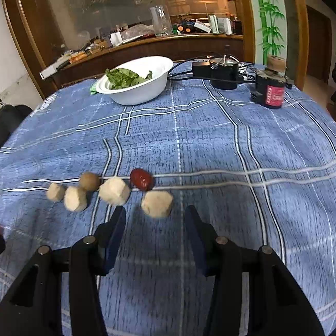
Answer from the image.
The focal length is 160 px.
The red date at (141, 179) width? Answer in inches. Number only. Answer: 1.0
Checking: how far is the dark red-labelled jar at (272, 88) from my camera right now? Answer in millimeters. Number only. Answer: 167
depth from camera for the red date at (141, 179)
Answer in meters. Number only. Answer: 0.147
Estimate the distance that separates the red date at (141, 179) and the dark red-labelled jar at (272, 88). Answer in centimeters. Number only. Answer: 23.5
